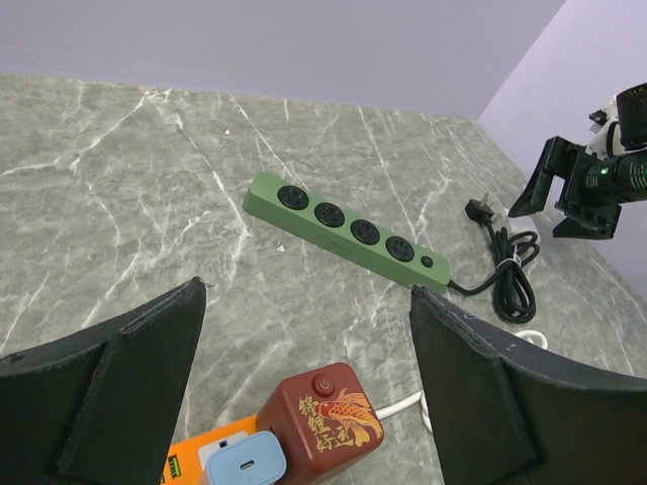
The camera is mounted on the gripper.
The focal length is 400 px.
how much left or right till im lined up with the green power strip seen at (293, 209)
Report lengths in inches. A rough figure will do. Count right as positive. -1
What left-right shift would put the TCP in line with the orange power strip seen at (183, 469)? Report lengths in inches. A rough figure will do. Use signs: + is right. -3
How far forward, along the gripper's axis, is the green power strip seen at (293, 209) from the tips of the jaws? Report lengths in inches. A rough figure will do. 9
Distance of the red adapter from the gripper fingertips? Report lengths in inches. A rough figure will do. 5
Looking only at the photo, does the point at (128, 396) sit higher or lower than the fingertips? lower
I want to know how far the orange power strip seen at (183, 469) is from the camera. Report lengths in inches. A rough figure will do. 10
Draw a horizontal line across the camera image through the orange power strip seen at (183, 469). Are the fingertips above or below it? above
